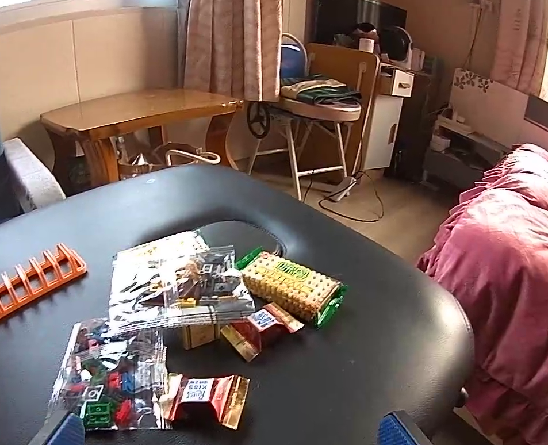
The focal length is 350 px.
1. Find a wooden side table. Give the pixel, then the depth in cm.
140,115, 87.8 centimeters
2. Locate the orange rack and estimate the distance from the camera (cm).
29,285, 29.5 centimeters
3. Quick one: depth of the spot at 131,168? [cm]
Around 99.7 centimeters.
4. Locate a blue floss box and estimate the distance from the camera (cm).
Blue floss box not visible.
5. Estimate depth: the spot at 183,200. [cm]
Around 50.9 centimeters.
